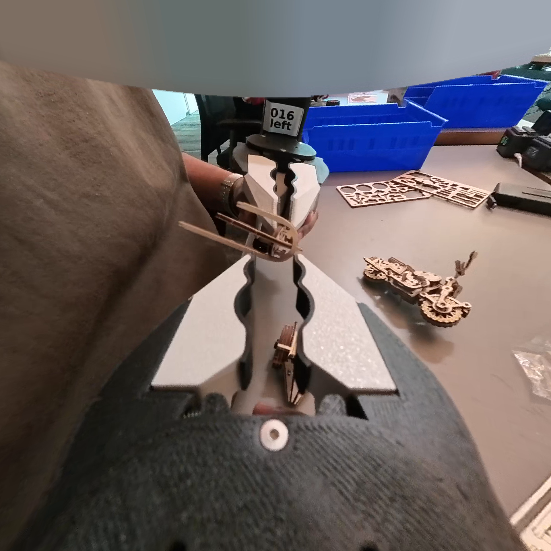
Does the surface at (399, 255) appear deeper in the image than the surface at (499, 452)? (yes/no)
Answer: Yes
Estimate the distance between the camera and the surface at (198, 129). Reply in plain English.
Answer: Roughly 355.2 cm from the viewpoint.
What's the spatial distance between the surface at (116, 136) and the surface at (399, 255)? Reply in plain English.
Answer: Estimated: 35.4 cm.
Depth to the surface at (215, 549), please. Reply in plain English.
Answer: I'd estimate 3.7 cm.
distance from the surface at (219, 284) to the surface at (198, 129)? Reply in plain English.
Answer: Approximately 427.6 cm.
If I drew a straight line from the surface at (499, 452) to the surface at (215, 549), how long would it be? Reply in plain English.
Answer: I'd say 25.0 cm.
